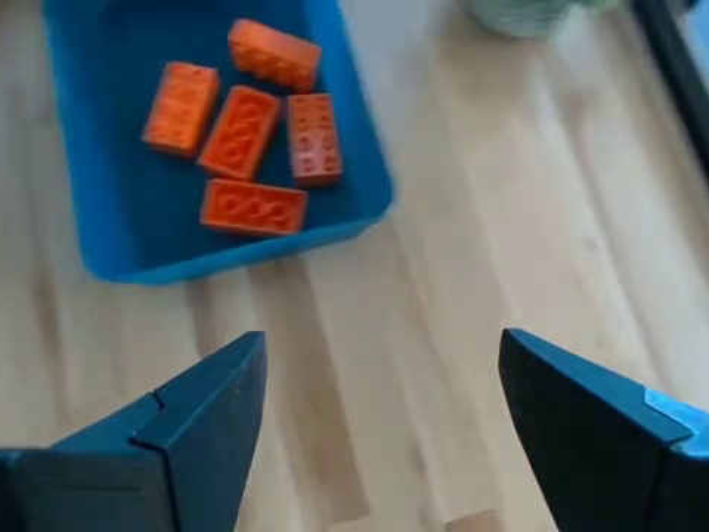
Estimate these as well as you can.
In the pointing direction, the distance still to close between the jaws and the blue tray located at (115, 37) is 31.8 centimetres.
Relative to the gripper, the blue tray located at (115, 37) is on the left.
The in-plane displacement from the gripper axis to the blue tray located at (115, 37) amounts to 19.0 centimetres to the left and 9.3 centimetres up.
